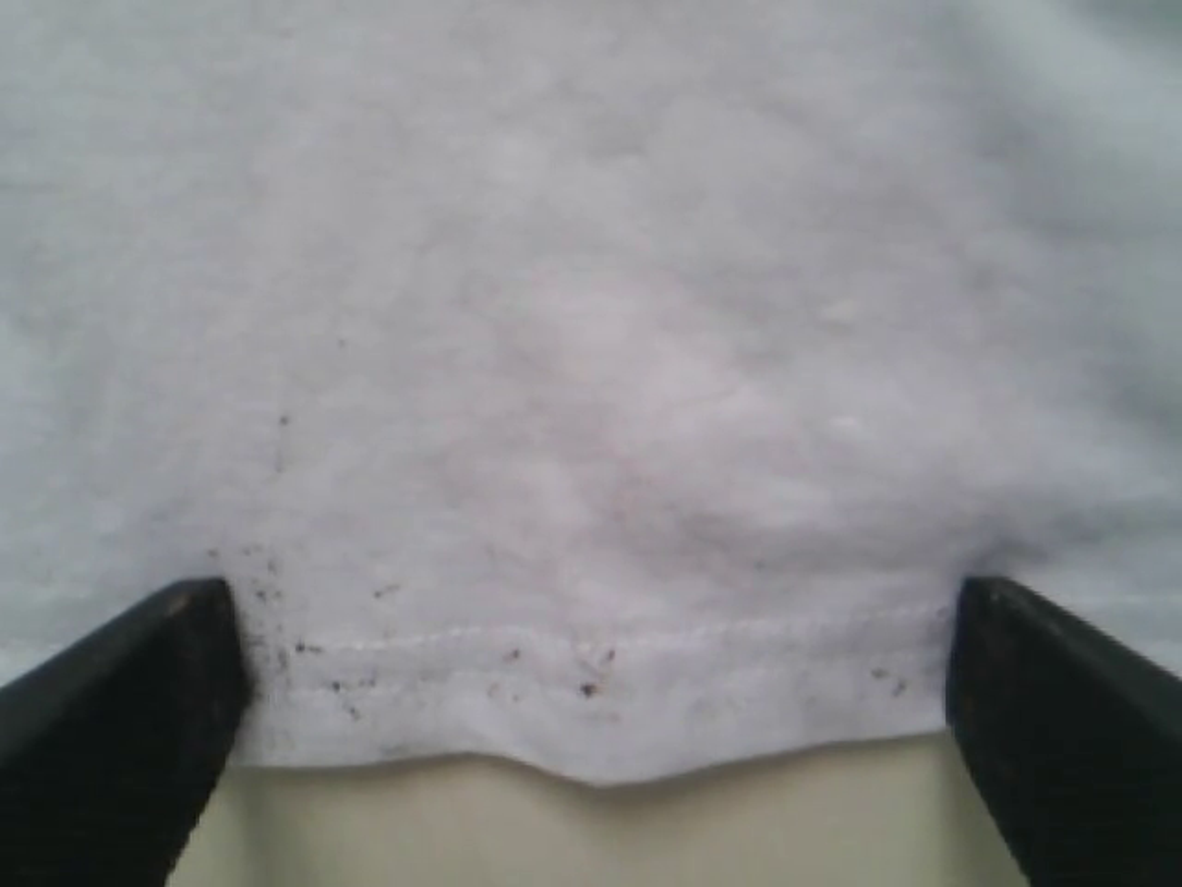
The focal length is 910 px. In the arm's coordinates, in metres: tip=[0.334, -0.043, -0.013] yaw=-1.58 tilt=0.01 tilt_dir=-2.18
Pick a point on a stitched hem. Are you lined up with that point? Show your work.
Stitched hem: at (593, 656)
Spot straight below the gripper: (599, 632)
Error right in the picture ≈ -0.001 m
Error up in the picture ≈ -0.004 m
Picture right, in the arm's axes = (cos(yaw), sin(yaw)) = (cos(-1.58), sin(-1.58)) = (-0.009, -1.000)
Picture up, in the arm's axes = (-sin(yaw), cos(yaw)) = (1.000, -0.009)
Move = error right · picture right + error up · picture up = -0.001 · (-0.009, -1.000) + (-0.004) · (1.000, -0.009) = (-0.004, 0.001) m
Goal = tip + move = (0.334, -0.043) + (-0.004, 0.001) = (0.330, -0.042) m
Distance to move = √((-0.004)² + 0.001²) = 0.004 m
Lined up (within 0.02 m)? 0.004 < 0.02, so yes
